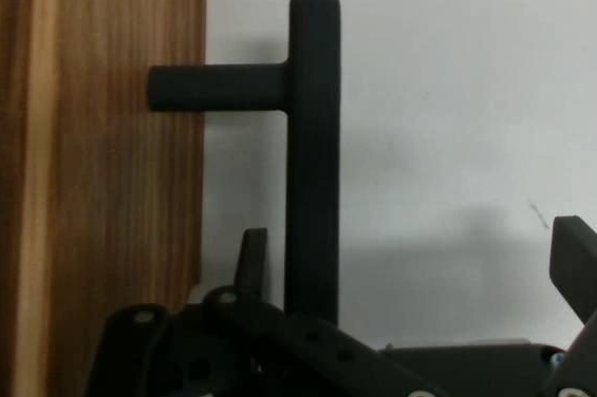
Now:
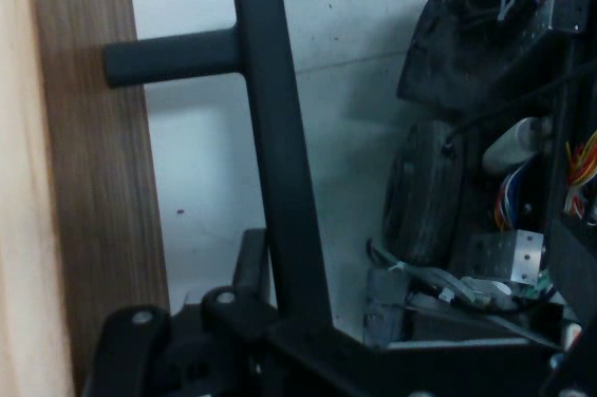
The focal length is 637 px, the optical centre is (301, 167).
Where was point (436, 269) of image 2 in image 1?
out of view
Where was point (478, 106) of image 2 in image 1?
out of view
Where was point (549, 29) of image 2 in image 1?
out of view
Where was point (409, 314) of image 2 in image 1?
out of view
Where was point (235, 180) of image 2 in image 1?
out of view
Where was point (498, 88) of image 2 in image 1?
out of view
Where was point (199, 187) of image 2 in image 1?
out of view
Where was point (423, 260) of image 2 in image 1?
out of view
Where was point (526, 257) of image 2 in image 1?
out of view
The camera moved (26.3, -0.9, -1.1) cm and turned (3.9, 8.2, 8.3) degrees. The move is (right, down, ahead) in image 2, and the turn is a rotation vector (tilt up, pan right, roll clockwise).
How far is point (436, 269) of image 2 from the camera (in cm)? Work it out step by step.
Same point in image 1: out of view, so can't triangulate
Depth by eye ≈ 62.2 cm
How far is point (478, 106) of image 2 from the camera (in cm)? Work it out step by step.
Same point in image 1: out of view, so can't triangulate
Depth by eye ≈ 65.4 cm
